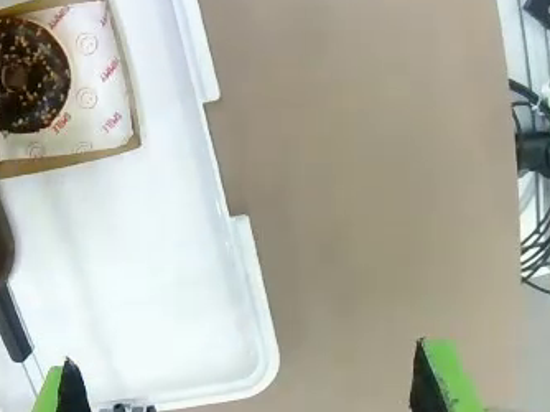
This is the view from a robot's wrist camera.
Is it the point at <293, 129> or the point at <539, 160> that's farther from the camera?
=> The point at <539, 160>
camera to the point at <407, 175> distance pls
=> About 51.1 centimeters
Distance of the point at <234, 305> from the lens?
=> About 52.4 centimeters
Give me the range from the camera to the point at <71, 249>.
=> About 50.1 centimeters
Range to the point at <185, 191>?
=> About 48.8 centimeters
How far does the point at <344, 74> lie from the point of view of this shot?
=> About 47.7 centimeters
